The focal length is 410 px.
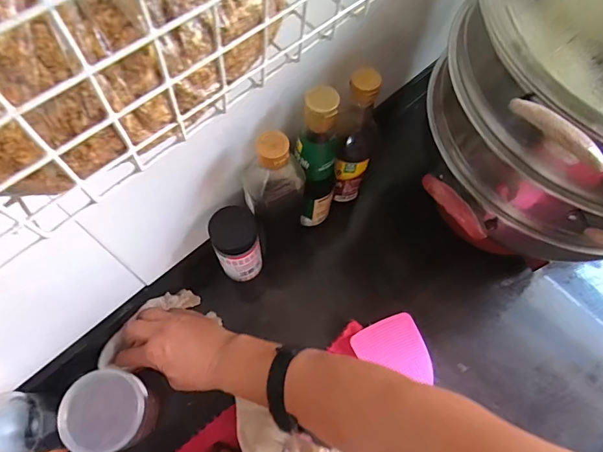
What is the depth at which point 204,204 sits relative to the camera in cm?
46.9

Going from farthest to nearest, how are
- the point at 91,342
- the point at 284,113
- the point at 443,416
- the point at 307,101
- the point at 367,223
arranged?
the point at 367,223 > the point at 91,342 > the point at 284,113 > the point at 307,101 > the point at 443,416

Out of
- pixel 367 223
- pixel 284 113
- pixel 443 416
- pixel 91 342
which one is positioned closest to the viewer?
pixel 443 416

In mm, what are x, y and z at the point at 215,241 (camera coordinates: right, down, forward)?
(-99, 18, 470)

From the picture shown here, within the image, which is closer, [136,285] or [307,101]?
[307,101]

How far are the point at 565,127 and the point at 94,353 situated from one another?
0.532m

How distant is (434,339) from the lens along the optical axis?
0.565 metres

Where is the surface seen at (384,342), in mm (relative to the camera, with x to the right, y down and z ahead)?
(115, 162, 568)

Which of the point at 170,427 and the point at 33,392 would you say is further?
the point at 170,427

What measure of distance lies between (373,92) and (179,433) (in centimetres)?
46.2

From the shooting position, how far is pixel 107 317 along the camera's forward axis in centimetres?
48.8

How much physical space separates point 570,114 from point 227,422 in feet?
1.557

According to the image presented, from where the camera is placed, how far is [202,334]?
1.598ft

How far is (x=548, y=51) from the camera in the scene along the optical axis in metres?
0.388

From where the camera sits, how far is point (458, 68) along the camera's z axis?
1.318 feet

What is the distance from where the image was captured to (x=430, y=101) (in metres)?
0.480

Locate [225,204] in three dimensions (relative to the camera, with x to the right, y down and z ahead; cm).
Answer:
(-9.0, -2.6, 48.6)

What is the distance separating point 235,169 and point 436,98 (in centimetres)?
24.6

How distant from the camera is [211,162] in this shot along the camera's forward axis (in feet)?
1.411

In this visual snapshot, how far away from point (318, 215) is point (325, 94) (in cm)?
20.6

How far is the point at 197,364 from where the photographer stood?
459mm

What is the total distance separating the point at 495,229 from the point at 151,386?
0.454 metres

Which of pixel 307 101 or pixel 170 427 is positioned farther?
pixel 170 427
